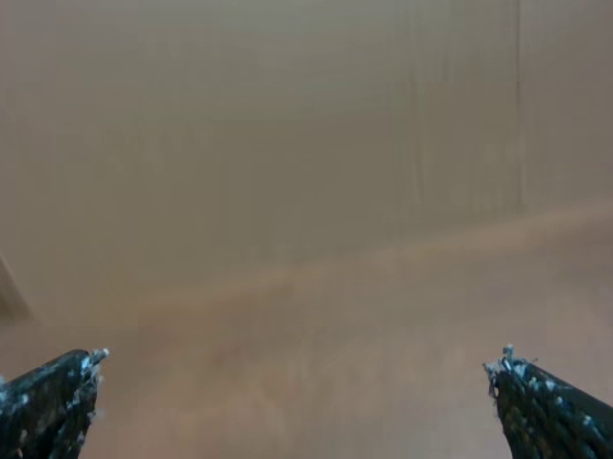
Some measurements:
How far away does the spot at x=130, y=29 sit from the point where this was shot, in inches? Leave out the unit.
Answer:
21
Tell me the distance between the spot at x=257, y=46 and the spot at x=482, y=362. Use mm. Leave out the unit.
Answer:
455
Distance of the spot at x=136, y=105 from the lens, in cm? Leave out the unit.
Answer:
56
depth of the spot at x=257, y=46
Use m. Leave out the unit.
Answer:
0.54
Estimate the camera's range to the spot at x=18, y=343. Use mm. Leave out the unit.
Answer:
610
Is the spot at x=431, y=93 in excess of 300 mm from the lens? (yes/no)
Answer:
Yes.
